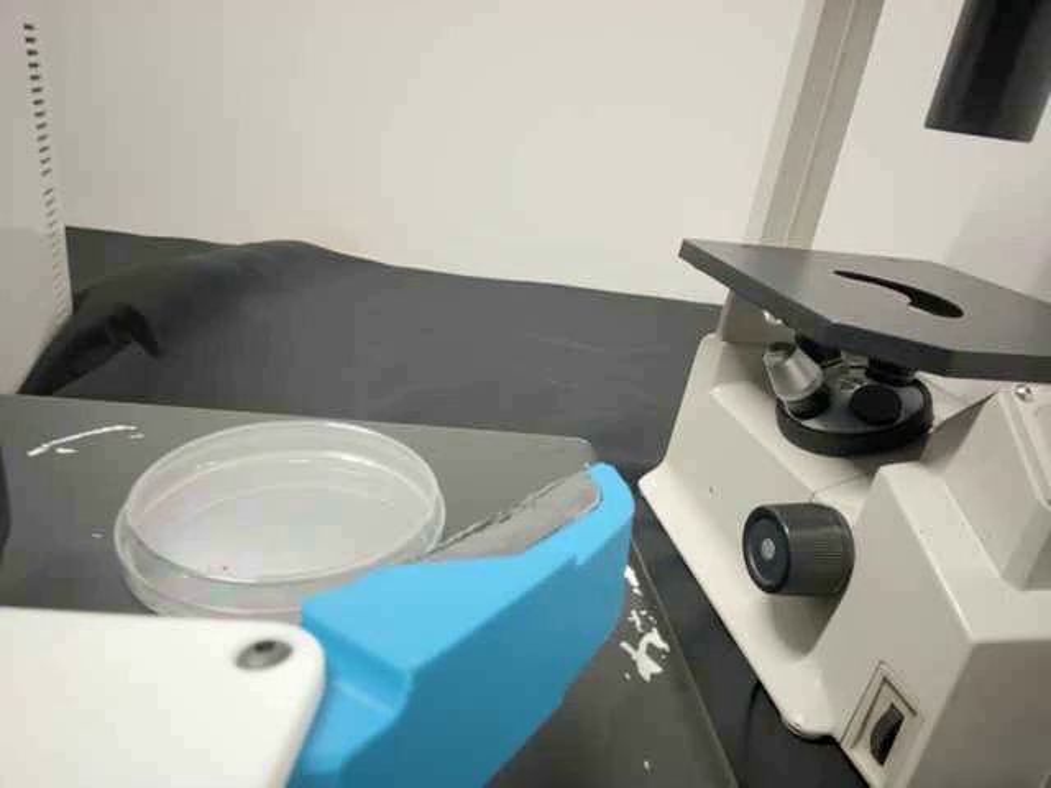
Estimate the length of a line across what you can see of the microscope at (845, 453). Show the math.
Real span ≈ 26.6 cm
Edges: (845, 255), (845, 752)
Apparent span = 752 - 255 = 497 px
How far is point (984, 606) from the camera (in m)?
0.26
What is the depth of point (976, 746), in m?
0.28
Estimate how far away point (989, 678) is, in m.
0.26
